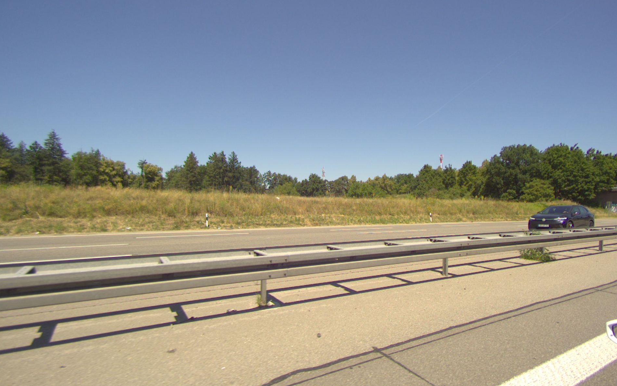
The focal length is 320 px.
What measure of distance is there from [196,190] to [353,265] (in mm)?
24847

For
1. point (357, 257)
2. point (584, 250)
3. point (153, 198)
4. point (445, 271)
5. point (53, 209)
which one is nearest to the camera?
point (357, 257)

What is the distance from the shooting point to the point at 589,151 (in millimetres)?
77550

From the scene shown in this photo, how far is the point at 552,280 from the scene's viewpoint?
5988 millimetres

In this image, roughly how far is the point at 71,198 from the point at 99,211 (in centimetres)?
214

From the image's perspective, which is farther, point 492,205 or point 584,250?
point 492,205

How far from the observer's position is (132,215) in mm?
22703

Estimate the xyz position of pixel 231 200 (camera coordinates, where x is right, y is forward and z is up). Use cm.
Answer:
(-656, 2719, -62)

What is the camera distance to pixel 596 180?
2969 inches

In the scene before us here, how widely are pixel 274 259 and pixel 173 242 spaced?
9847mm

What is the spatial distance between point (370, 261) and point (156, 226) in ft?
67.4

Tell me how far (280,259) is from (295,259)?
10.6 inches

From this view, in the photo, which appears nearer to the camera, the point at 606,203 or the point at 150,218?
the point at 150,218

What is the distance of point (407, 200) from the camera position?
38.7m

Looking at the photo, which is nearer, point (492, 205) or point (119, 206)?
point (119, 206)

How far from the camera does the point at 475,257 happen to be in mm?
8336

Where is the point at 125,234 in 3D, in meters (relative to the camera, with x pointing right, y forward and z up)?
(-9.59, 16.83, -2.09)

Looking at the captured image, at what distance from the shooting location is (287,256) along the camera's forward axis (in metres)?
4.30

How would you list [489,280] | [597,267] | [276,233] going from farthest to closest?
[276,233]
[597,267]
[489,280]

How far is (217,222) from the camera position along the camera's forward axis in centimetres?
2448

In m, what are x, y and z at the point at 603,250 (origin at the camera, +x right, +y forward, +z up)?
(9.11, 9.77, -1.72)

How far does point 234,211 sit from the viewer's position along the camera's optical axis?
26.5 meters

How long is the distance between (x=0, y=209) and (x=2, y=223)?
1079 mm
